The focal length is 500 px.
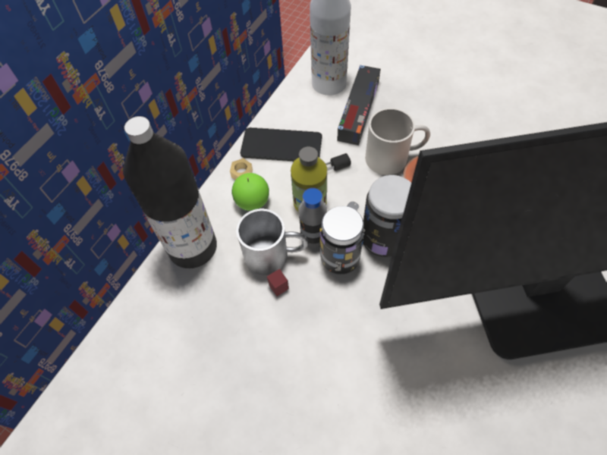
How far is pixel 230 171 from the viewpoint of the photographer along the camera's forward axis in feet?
3.103

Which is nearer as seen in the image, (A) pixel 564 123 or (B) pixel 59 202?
(A) pixel 564 123

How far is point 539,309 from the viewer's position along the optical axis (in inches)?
31.51

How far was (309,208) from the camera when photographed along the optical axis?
786 mm

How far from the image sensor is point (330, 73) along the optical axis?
1015 mm

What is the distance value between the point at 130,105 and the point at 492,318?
937mm

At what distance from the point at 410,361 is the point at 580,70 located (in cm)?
75.5

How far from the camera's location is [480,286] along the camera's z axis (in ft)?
2.314

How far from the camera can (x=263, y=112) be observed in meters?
1.046

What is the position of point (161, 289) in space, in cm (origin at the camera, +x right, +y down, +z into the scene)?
(-23.8, 10.4, 84.9)

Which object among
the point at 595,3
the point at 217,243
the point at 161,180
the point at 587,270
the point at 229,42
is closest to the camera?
the point at 161,180

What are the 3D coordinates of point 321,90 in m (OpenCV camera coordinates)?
(0.037, -0.288, 1.059)

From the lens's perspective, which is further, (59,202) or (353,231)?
(59,202)

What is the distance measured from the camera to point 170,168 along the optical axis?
663mm

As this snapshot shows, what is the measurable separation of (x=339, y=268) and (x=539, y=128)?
51.9 centimetres

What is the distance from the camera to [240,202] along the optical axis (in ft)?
2.898

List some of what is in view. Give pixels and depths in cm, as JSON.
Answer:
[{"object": "plug", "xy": [339, 162], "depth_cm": 94.8}, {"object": "bottle", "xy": [168, 195], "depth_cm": 68.3}, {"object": "nut", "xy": [239, 166], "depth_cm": 96.5}, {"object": "mug", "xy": [265, 235], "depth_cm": 88.7}]

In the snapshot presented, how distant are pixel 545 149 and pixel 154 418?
2.074 ft
